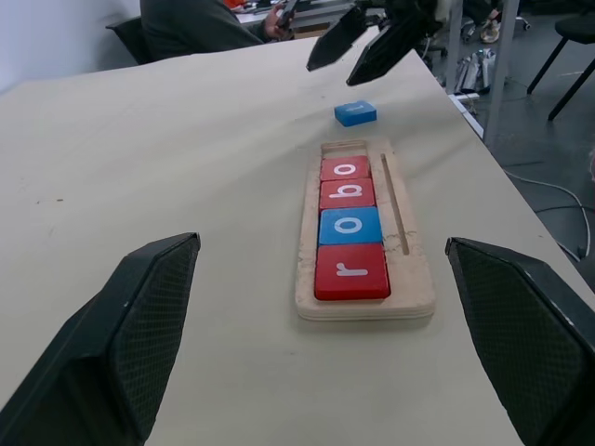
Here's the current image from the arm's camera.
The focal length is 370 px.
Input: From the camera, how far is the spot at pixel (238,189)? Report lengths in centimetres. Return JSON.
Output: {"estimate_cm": 25.0}
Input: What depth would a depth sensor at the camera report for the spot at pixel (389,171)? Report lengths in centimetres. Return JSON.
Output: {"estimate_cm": 22.7}
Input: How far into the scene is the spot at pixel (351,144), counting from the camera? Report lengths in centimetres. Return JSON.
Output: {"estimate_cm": 26.7}
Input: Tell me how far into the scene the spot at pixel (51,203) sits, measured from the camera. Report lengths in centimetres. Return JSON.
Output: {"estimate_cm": 28.2}
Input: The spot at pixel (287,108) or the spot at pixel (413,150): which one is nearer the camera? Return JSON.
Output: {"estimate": "spot at pixel (413,150)"}
